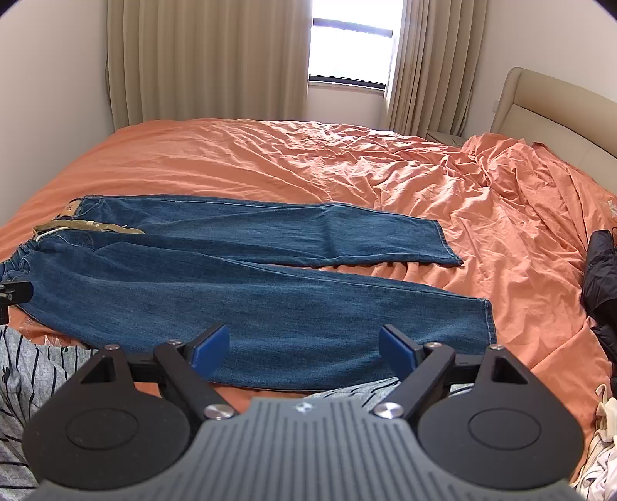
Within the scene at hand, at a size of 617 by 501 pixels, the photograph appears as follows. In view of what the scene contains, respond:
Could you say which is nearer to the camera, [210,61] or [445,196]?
[445,196]

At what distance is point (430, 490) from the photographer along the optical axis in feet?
0.107

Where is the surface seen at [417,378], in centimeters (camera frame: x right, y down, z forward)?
(3.0, 3.3, 7.0)

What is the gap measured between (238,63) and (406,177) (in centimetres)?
130.6

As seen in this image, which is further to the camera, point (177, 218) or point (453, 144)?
point (453, 144)

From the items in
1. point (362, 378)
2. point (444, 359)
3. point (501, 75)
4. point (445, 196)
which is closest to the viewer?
point (444, 359)

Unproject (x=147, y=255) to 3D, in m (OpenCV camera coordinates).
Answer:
(-0.286, -0.008, 0.457)

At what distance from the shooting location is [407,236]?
60.8cm

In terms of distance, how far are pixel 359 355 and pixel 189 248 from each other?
36.0cm

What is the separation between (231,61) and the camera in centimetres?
138.7

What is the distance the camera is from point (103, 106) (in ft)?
4.229

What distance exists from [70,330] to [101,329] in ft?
0.191

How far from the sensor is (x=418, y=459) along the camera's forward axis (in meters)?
0.040

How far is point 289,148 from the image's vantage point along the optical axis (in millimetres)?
933

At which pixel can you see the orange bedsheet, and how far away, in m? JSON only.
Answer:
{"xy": [386, 174], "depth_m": 0.860}

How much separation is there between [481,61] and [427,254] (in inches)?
72.78

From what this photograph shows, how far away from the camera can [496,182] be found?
88.9cm

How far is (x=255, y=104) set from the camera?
62.71 inches

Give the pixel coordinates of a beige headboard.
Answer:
(548, 104)

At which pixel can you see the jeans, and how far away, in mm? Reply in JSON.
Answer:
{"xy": [239, 285], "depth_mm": 439}
